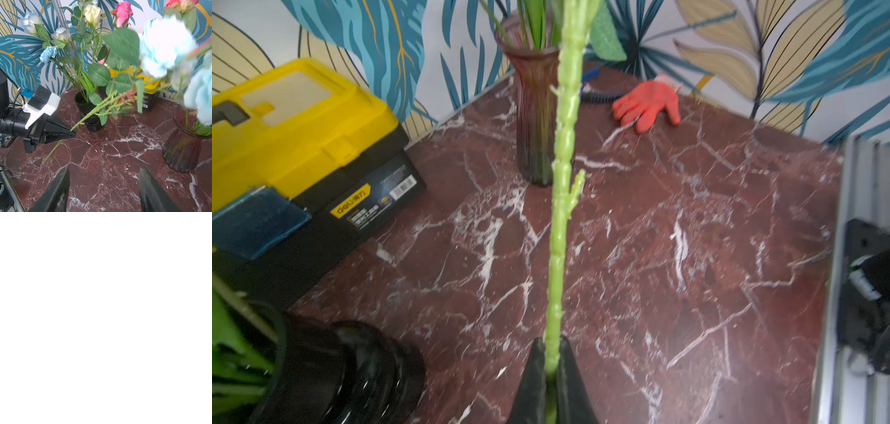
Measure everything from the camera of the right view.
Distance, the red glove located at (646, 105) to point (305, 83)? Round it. around 57 cm
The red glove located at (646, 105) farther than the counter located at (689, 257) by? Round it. around 17 cm
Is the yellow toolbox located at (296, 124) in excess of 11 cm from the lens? yes
